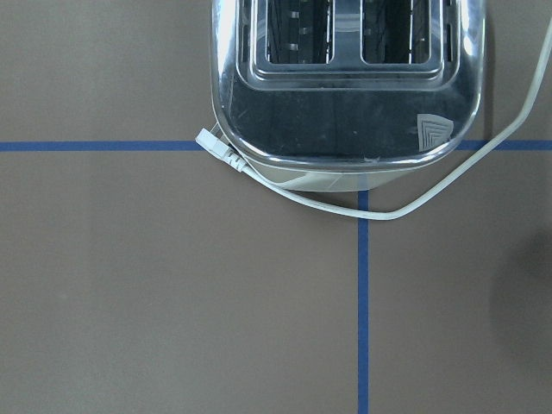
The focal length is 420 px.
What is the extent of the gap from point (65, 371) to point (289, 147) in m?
0.347

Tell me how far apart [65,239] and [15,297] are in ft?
0.245

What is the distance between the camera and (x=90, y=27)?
0.425m

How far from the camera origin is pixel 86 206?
0.414 meters

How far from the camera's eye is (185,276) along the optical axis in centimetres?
40.8

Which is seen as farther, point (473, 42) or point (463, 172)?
point (463, 172)

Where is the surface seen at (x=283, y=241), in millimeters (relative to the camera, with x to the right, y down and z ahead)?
(-28, 33, 408)

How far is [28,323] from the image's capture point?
1.340ft

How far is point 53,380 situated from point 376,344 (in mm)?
313

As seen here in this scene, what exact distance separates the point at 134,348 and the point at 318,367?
17.8 cm

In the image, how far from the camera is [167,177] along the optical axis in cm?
41.4

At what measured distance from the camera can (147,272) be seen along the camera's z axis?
1.341ft

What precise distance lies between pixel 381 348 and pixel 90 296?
28.6 cm

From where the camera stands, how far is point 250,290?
0.406 metres

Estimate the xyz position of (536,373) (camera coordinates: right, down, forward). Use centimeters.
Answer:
(21.2, 15.7, 39.6)

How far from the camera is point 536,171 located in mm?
407

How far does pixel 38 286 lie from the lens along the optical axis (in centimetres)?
41.0

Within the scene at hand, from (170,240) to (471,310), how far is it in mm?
297

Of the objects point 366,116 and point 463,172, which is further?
point 463,172

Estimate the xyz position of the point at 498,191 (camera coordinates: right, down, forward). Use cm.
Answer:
(17.9, -1.5, 40.6)
